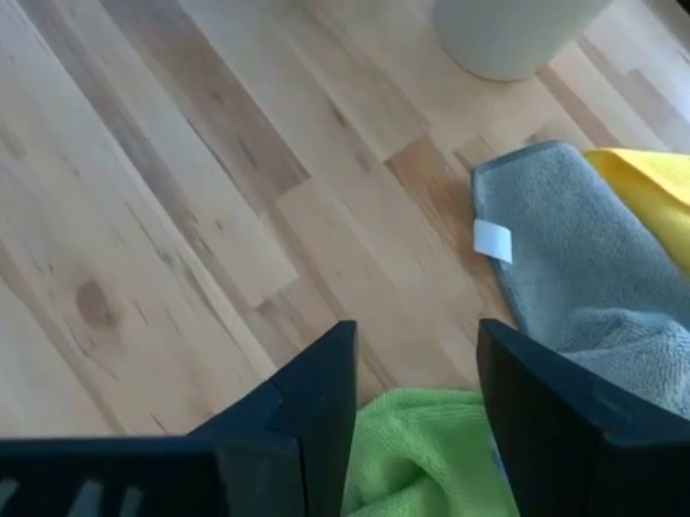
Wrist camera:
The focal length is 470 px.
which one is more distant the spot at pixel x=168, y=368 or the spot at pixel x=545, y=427 the spot at pixel x=168, y=368
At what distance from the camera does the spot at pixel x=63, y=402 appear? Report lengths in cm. about 27.4 centimeters
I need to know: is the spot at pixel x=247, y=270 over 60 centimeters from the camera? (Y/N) N
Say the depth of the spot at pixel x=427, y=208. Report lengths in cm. about 30.7 centimeters
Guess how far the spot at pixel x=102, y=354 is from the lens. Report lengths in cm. about 28.1 centimeters
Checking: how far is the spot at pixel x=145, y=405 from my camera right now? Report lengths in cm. about 27.5 centimeters
